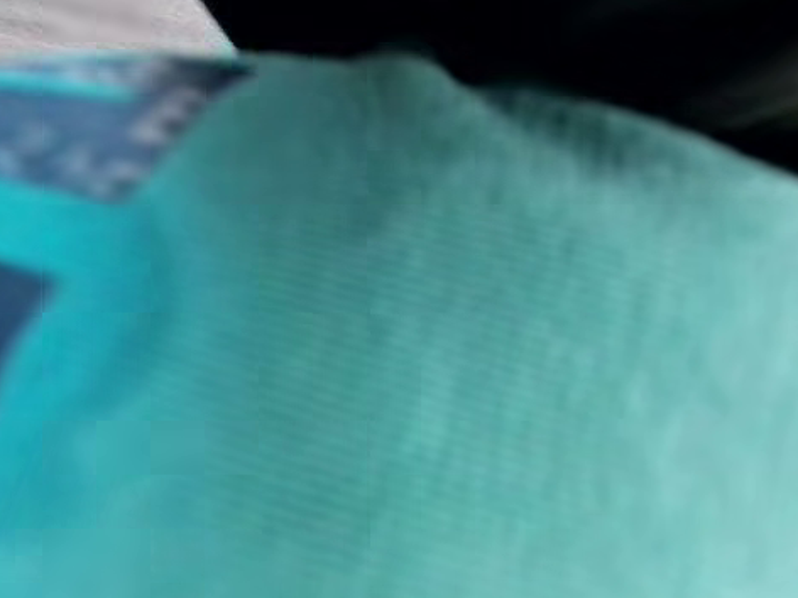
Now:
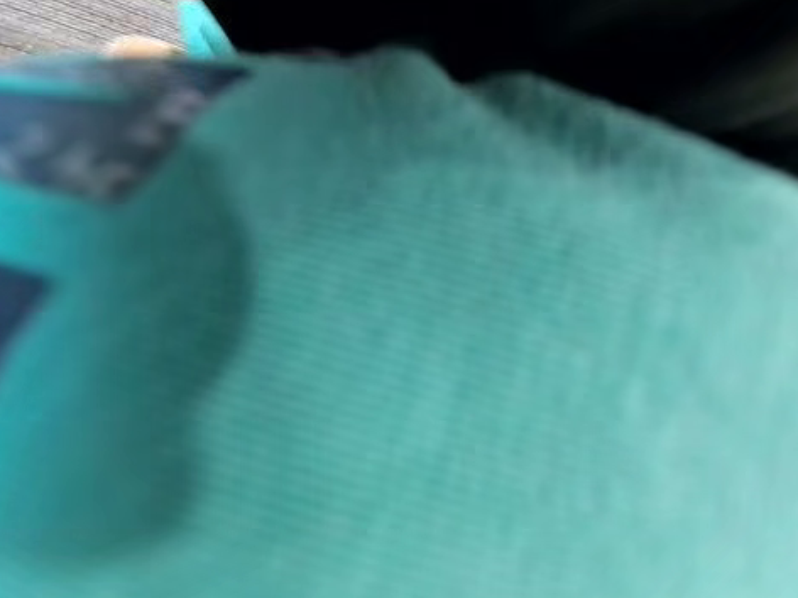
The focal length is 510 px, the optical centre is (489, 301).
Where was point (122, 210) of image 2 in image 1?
moved
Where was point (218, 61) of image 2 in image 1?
on the gripper
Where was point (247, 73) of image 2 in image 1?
on the gripper
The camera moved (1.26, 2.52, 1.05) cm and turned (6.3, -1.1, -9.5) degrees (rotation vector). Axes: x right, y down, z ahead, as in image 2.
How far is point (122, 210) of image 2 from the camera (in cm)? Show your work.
Same point in image 1: it moved, so can't triangulate
Estimated depth: about 5.1 cm
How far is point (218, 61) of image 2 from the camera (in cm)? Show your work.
Same point in image 1: it moves with the camera, so can't triangulate
Estimated depth: about 6.1 cm
